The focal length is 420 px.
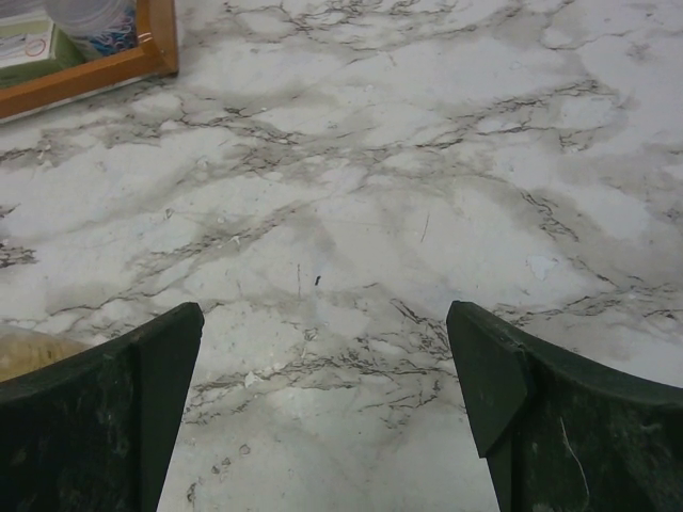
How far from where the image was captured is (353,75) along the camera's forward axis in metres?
0.311

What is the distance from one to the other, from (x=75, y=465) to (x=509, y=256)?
22.4 cm

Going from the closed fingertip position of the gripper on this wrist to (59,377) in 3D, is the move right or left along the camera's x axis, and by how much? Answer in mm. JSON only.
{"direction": "left", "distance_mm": 49}

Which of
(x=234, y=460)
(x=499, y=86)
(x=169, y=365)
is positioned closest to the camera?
(x=169, y=365)

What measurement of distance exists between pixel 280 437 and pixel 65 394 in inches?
6.67

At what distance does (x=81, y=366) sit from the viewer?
8.8cm

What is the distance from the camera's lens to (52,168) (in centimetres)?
32.8

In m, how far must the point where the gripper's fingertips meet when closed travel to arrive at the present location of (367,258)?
0.110

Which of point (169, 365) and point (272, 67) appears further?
point (272, 67)

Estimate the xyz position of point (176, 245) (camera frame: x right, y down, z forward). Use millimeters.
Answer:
(-112, -8, 282)

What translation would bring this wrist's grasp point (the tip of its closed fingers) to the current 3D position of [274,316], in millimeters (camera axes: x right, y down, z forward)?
(-34, 17, 103)

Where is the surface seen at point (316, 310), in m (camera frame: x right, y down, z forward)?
(-0.016, 0.031, 0.249)

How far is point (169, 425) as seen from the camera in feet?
0.392

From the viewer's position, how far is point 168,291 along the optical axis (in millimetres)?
270

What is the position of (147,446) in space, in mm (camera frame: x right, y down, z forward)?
(-50, 48, 106)

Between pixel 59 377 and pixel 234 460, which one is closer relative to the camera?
pixel 59 377

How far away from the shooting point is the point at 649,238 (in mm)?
233

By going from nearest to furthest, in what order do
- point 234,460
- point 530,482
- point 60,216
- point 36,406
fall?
point 36,406 < point 530,482 < point 234,460 < point 60,216

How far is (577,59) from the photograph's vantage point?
0.284 meters

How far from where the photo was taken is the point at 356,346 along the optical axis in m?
0.238

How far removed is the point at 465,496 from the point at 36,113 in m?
0.427

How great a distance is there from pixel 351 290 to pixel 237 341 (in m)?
0.075

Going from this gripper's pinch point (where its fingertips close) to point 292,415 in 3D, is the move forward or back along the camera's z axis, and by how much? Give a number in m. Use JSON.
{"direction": "forward", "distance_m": 0.081}

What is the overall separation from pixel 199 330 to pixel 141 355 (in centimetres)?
4.6

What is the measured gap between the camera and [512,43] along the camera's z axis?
298 mm

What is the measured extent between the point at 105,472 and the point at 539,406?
9.1 centimetres
